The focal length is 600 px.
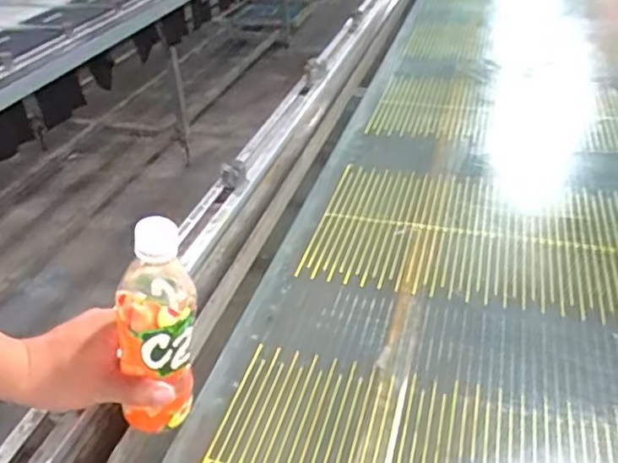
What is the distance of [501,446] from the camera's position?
0.516 meters

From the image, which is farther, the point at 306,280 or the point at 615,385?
the point at 306,280

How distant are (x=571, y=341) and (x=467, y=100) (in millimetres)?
576

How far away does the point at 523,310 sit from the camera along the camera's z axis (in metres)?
0.654

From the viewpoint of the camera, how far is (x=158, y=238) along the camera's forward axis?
17.08 inches

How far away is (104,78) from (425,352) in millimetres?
1718

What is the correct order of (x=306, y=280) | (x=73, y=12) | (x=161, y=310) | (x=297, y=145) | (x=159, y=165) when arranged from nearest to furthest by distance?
(x=161, y=310) → (x=306, y=280) → (x=297, y=145) → (x=73, y=12) → (x=159, y=165)

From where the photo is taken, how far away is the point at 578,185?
3.119 feet

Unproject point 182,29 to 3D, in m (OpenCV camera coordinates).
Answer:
(-0.495, -0.790, 2.357)

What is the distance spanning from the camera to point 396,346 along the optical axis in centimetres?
61.4

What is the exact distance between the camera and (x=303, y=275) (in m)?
0.727

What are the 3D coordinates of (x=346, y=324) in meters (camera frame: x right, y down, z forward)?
(0.040, 0.100, 0.643)

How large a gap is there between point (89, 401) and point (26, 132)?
1.271 metres

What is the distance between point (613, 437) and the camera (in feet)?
1.697

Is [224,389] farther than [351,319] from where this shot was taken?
No

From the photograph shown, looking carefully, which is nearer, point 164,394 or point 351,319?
point 164,394

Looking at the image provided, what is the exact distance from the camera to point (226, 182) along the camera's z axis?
32.63 inches

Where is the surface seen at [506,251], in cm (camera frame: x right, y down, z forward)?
(24.1, 2.4, 73.4)

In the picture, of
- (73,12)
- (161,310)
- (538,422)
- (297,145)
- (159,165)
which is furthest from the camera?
(159,165)

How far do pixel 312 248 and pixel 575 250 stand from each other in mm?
326

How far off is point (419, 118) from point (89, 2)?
155.7 cm

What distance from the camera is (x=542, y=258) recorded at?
0.717 meters

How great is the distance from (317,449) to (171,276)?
19.5 cm
